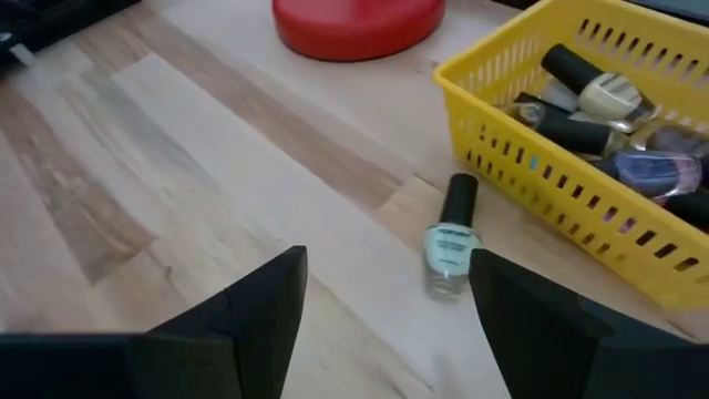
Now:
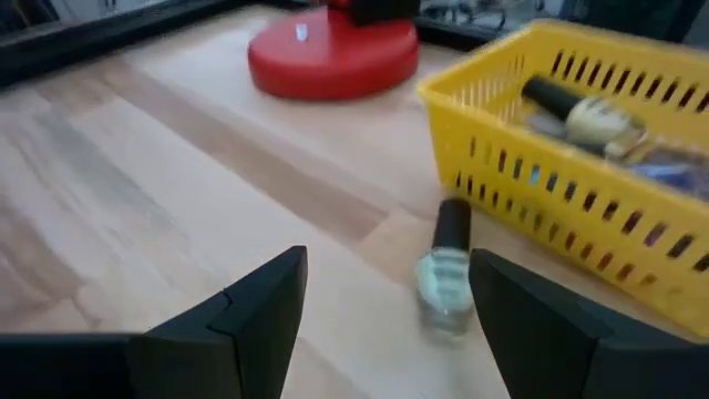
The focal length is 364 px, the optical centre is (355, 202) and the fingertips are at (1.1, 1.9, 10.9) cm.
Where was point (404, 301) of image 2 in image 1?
[413, 262]
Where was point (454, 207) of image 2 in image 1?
[462, 184]
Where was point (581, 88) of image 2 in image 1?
[601, 59]
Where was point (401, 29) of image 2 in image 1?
out of view
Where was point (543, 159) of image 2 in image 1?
[541, 153]
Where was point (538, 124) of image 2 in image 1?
[553, 97]
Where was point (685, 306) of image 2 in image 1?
[646, 280]
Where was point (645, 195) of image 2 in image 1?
[620, 197]
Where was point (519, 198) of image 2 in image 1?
[520, 178]
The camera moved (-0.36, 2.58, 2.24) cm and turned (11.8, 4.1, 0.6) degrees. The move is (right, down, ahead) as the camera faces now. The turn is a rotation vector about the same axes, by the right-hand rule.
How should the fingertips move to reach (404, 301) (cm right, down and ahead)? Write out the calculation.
Same point in image 1: (413, 262)
Lens distortion: small
Without the rotation = (413, 262) rotated by (-11.8, -4.1, -0.6) degrees = (390, 341)
Parallax in y = 341 - 301 = 40 px
Pixels from centre = 341 - 202 = 139 px
Depth = (focal length * move down - pixels from centre * move ahead) / parallax = (364 * 2.58 - 139 * 2.24) / 40 = (939.12 - 311.36) / 40 = 627.76 / 40 = 15.7 cm
Right of the camera = (x - centre x) * depth / focal length = (404 - 355) * 15.7 / 364 = 2.1 cm
Down from the camera = (y - centre y) * depth / focal length = (301 - 202) * 15.7 / 364 = 4.3 cm
Offset = (right, down, depth) - fingertips = (2.1, 4.3, 15.7) - (1.1, 1.9, 10.9) = (1.0, 2.4, 4.8) cm
Between the fingers? no
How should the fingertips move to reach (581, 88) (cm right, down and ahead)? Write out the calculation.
Same point in image 1: (601, 59)
Lens distortion: small
Without the rotation = (601, 59) rotated by (-11.8, -4.1, -0.6) degrees = (552, 142)
Parallax in y = 142 - 88 = 54 px
Pixels from centre = 142 - 202 = -60 px
Depth = (focal length * move down - pixels from centre * move ahead) / parallax = (364 * 2.58 - (-60) * 2.24) / 54 = (939.12 - (-134.4)) / 54 = 1073.52 / 54 = 19.9 cm
Right of the camera = (x - centre x) * depth / focal length = (581 - 355) * 19.9 / 364 = 12.4 cm
Down from the camera = (y - centre y) * depth / focal length = (88 - 202) * 19.9 / 364 = -6.2 cm
Offset = (right, down, depth) - fingertips = (12.4, -6.2, 19.9) - (1.1, 1.9, 10.9) = (11.3, -8.1, 9.0) cm
Between the fingers? no
